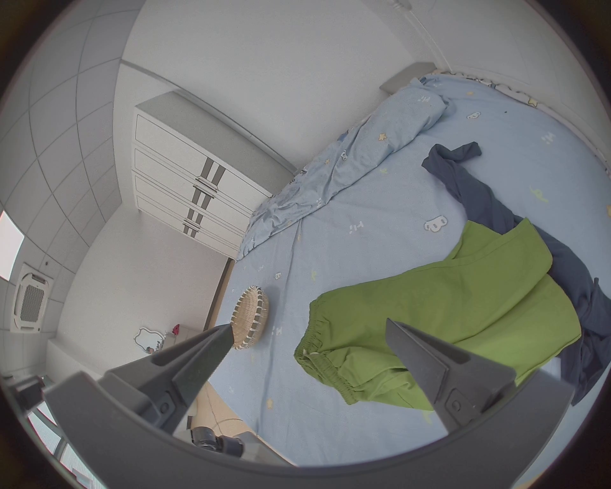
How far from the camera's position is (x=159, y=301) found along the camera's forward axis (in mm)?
2256

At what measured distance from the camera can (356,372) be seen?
23.6cm

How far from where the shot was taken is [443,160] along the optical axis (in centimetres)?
27.1

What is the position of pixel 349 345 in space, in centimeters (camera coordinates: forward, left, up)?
(29.1, -8.8, -20.0)

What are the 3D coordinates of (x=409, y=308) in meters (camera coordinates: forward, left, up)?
(0.242, -0.178, -0.109)

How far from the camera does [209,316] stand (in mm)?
2885

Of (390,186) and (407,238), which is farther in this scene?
(390,186)

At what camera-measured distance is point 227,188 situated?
137.9 cm

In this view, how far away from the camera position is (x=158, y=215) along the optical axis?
5.794ft

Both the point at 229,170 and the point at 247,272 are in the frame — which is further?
the point at 229,170

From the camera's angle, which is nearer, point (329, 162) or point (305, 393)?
point (305, 393)

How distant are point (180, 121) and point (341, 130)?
1.41m

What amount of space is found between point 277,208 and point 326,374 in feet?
2.83

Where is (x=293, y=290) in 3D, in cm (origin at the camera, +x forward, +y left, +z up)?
(57.2, 4.0, -16.1)

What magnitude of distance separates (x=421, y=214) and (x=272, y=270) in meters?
0.65

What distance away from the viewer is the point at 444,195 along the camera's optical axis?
303 millimetres

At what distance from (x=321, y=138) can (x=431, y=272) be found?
156.3 cm

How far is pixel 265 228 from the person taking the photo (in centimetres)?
101.3

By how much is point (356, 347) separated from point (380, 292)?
0.389 ft

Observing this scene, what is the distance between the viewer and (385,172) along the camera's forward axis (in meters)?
0.49

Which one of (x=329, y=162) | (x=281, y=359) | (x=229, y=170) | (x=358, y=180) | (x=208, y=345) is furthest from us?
(x=229, y=170)

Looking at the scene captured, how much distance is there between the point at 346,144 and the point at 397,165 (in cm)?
28.9

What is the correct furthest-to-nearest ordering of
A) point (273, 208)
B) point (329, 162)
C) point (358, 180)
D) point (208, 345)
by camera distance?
point (273, 208), point (329, 162), point (358, 180), point (208, 345)
